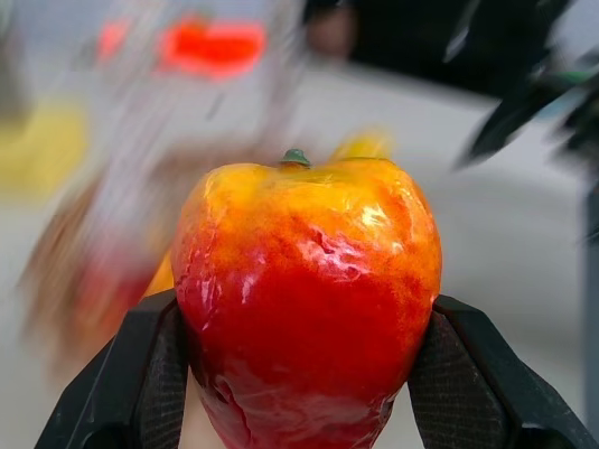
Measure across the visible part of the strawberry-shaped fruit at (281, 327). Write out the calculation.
Actual size: about 4.7 cm
Opposite edges: (191, 347), (438, 293)
Size in pixels = sqrt((438 - 191)^2 + (347 - 293)^2) = 253 px
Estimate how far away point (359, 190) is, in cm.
7.7
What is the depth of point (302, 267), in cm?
7.1
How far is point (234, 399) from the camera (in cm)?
8.2
